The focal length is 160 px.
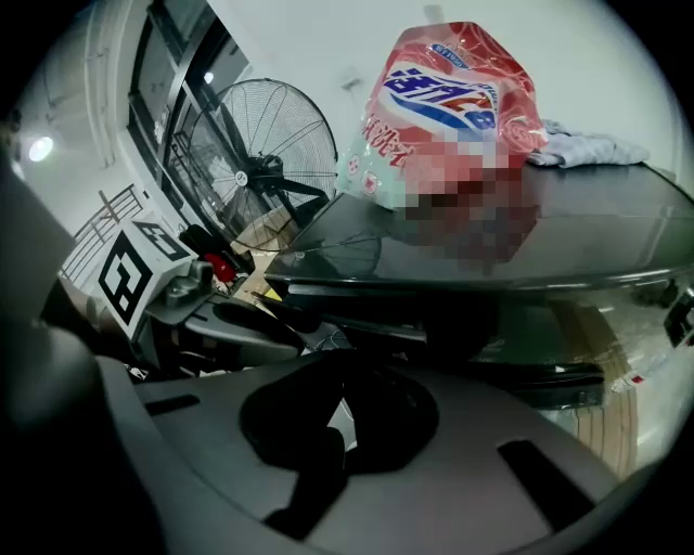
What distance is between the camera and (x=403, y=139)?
0.121m

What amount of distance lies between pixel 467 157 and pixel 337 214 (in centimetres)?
18.3

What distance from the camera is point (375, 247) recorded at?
5.04 inches

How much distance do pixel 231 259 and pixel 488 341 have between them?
11.959 feet

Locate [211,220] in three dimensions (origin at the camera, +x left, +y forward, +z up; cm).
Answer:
(209.4, 205.0, 81.5)

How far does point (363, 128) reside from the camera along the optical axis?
0.477 ft

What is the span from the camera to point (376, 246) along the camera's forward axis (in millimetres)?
128

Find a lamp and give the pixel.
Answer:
[40,149]

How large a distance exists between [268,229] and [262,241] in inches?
3.66

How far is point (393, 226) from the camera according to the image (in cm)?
14.0

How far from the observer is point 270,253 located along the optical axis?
3.987 feet

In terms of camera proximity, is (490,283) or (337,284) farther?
(337,284)

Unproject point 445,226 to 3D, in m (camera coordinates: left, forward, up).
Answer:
(-0.071, 0.105, 0.034)

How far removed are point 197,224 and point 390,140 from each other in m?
3.394

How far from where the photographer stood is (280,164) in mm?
600

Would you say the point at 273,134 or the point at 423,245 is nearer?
the point at 423,245

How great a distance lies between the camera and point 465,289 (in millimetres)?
69
